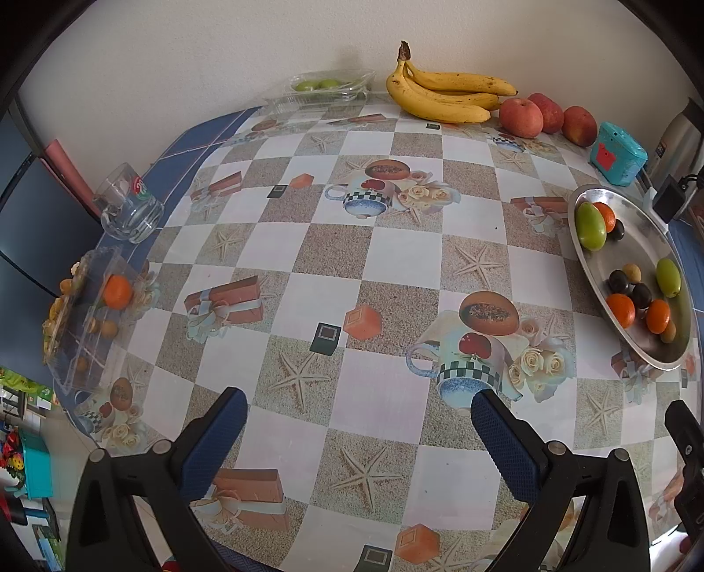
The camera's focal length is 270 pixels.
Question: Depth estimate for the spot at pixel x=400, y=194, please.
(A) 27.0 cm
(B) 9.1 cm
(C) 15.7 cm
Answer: (A)

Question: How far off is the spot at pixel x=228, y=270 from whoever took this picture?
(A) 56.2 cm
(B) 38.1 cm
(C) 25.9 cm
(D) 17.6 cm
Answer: (C)

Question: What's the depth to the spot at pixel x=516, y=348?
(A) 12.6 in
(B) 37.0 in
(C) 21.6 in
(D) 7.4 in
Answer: (D)

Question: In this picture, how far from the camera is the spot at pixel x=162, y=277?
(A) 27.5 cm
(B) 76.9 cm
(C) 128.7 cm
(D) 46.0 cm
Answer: (A)

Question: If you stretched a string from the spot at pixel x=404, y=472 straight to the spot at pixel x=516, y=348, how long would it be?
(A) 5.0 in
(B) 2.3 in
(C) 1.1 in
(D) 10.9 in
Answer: (A)

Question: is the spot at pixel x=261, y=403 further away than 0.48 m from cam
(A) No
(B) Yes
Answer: (A)

